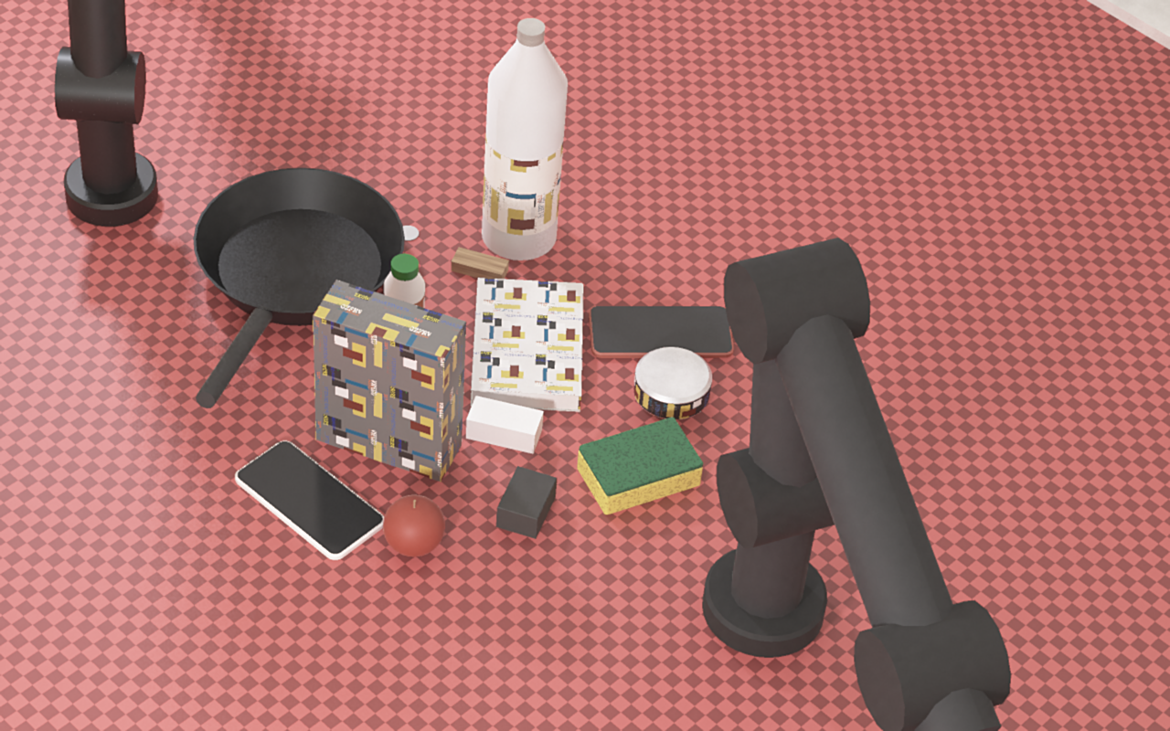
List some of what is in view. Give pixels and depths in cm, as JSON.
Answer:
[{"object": "box", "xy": [526, 502], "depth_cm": 264.2}, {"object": "book", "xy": [528, 344], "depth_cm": 281.1}]

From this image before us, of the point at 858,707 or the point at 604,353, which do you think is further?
the point at 604,353

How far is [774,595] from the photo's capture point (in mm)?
2526

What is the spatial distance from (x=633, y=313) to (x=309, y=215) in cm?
40.6

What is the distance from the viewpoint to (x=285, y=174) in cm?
295.6

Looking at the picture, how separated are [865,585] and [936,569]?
6.4 centimetres

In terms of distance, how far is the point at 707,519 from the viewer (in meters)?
2.684

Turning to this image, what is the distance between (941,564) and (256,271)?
84.9 centimetres

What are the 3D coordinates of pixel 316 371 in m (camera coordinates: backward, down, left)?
(-2.647, 0.006, 0.281)

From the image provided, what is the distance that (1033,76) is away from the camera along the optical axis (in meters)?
3.229

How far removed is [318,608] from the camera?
257.1 centimetres

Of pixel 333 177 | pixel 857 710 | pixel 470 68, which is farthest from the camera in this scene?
pixel 470 68

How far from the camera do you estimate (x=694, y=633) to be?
257.8cm

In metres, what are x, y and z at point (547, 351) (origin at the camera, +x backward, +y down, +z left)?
(-2.805, -0.016, 0.042)

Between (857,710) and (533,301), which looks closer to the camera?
(857,710)

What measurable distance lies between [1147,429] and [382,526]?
862 millimetres

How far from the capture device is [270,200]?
9.706 ft

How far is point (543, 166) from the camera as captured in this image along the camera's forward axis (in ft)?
9.320
